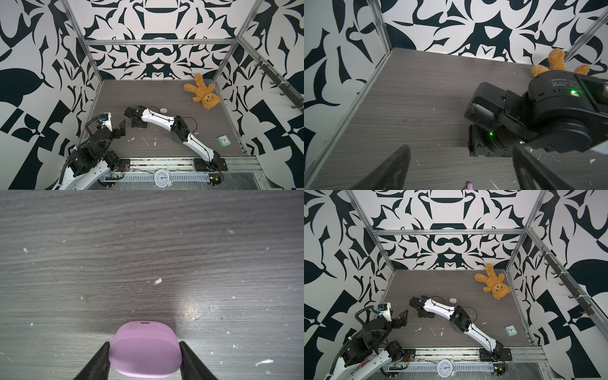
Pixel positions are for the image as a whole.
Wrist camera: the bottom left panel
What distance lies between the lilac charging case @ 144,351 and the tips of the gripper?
0.017 meters.

